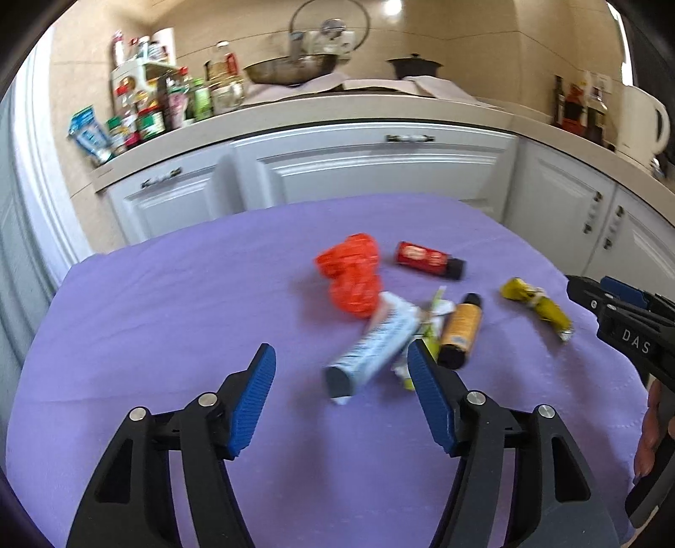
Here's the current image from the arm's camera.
Looking through the camera, the point at [195, 89] is about 53.2 centimeters away.
The point at [483, 129] and the point at [291, 496] sit about 84.0 centimeters from each other.
Comparing how far the point at [483, 129] and the point at [375, 287] are from the camera, the farther is the point at [483, 129].
Straight-line distance, the point at [271, 68] to the point at [285, 374]: 79.7 centimeters.
